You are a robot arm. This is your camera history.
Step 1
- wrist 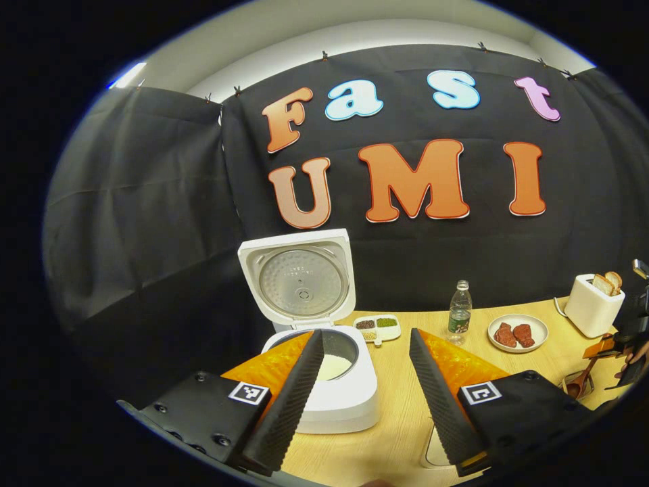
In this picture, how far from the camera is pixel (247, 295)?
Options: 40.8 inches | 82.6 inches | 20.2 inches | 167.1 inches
40.8 inches
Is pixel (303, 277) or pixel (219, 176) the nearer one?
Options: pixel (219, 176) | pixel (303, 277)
pixel (303, 277)
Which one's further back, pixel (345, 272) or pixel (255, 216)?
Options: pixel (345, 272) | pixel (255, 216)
pixel (255, 216)
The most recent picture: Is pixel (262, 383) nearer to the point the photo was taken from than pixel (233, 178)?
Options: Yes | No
Yes
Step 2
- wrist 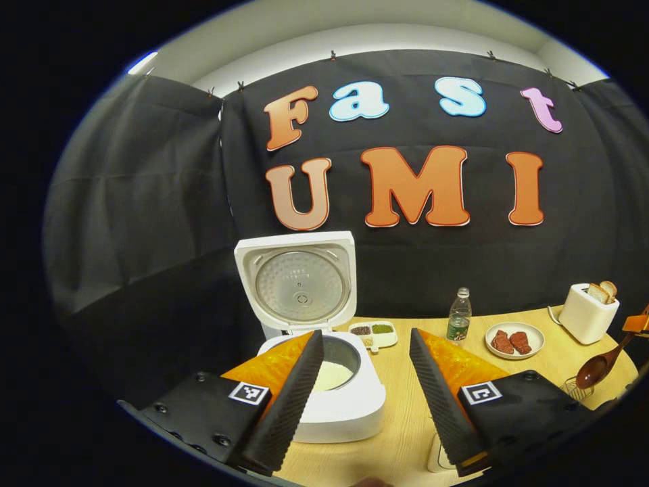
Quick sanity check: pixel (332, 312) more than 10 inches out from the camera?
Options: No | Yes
Yes
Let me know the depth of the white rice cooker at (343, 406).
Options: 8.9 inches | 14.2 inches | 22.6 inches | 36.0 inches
8.9 inches
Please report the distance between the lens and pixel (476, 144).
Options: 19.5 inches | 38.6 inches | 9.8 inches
19.5 inches
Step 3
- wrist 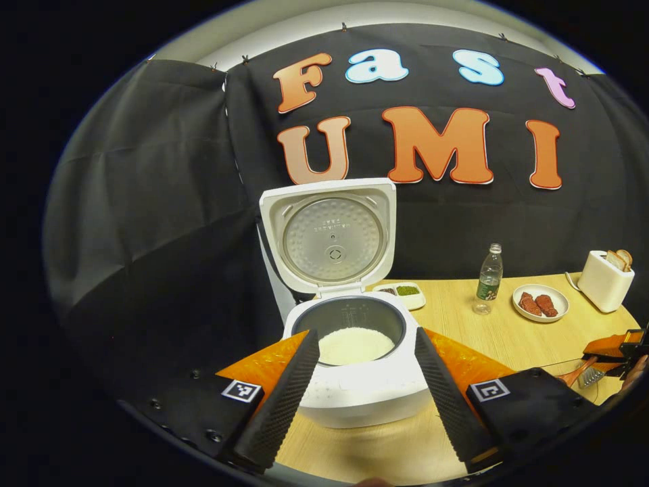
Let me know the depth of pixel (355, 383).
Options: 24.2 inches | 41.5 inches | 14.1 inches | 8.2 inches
8.2 inches
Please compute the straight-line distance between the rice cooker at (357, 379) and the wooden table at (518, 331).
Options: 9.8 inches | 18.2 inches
18.2 inches
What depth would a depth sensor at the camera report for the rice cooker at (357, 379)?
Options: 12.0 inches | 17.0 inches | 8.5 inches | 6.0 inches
8.5 inches
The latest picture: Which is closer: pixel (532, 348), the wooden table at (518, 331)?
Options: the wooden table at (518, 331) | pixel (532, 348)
pixel (532, 348)
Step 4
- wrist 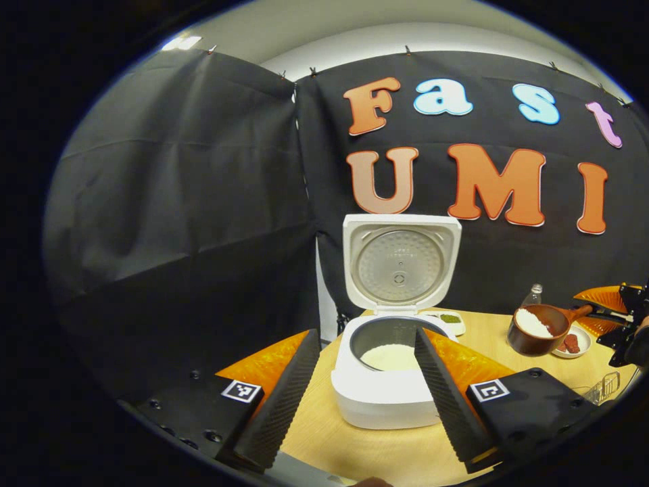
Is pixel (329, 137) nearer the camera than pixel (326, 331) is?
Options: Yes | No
Yes
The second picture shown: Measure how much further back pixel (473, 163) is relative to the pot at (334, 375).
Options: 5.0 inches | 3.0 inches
3.0 inches
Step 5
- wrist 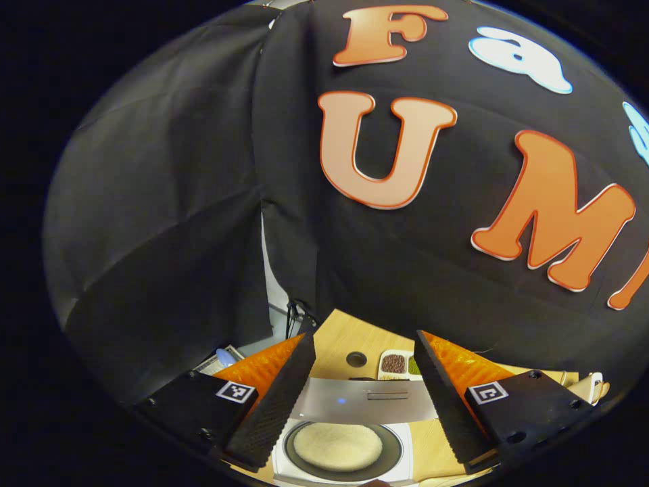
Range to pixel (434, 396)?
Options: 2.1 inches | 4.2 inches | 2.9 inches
2.9 inches
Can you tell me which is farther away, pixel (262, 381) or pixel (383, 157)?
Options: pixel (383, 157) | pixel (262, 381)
pixel (383, 157)
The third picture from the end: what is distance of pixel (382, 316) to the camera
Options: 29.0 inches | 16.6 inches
16.6 inches
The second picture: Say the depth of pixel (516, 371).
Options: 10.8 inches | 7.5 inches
10.8 inches
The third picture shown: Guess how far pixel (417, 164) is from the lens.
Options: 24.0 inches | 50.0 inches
24.0 inches
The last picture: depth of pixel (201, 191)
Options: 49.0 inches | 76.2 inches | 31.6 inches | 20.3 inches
20.3 inches
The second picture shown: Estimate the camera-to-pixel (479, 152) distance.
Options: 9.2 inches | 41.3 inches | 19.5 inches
19.5 inches
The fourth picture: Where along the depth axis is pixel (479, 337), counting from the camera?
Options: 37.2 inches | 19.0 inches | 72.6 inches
19.0 inches
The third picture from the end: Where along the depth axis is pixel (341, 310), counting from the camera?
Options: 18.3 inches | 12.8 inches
18.3 inches
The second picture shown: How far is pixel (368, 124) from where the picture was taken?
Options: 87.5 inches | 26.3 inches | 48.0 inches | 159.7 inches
26.3 inches
